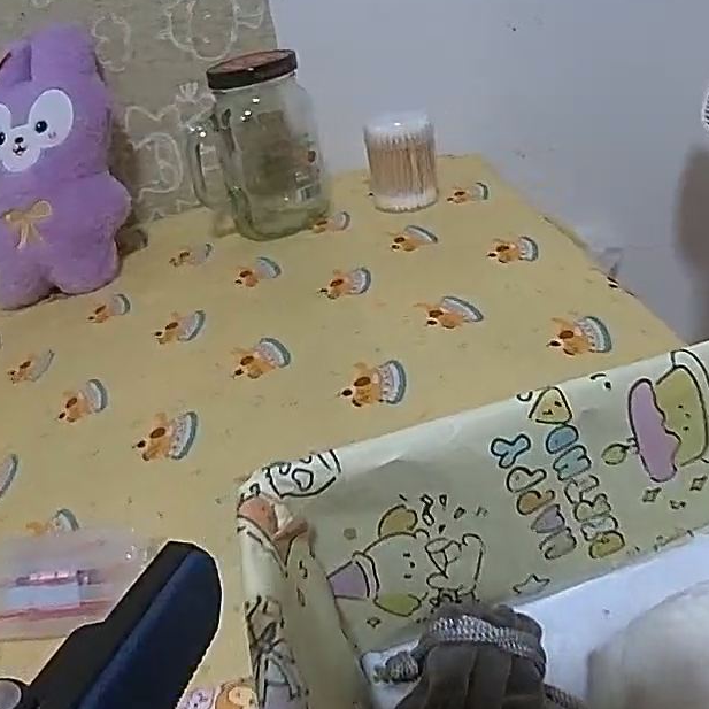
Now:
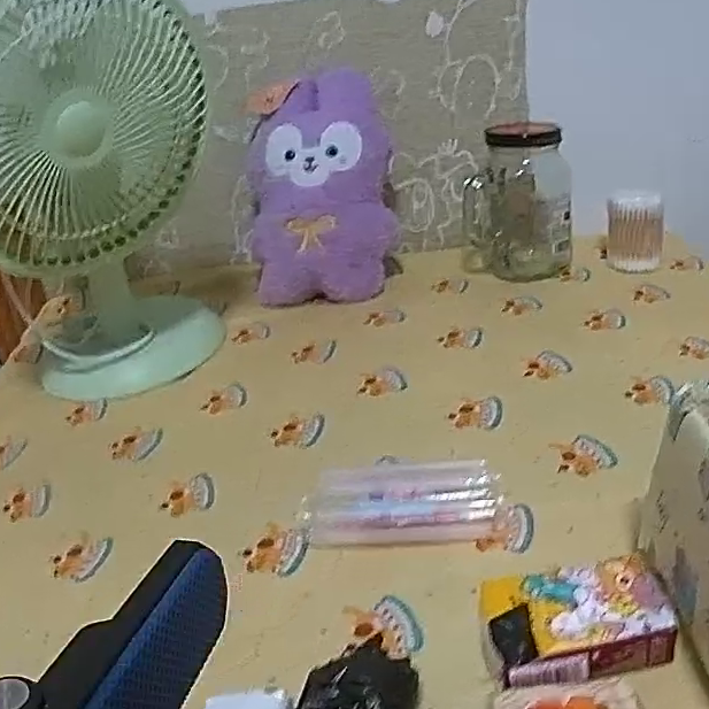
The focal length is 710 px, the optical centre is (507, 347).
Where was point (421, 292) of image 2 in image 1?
[157, 269]
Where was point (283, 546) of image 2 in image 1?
out of view
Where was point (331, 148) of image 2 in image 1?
[40, 123]
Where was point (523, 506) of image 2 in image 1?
hidden
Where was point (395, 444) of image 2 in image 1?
[76, 490]
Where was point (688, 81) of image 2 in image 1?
out of view
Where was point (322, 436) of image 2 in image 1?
[11, 484]
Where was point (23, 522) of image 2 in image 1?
out of view
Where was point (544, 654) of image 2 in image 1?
out of view
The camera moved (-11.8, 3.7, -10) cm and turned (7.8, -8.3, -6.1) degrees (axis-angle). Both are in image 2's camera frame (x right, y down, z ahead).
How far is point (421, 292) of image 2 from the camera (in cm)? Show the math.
Match in image 1: (157, 269)
Lens distortion: too large to triangulate
Depth ≈ 66.0 cm
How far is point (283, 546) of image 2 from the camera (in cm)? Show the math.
Match in image 1: out of view, so can't triangulate
Depth ≈ 34.9 cm
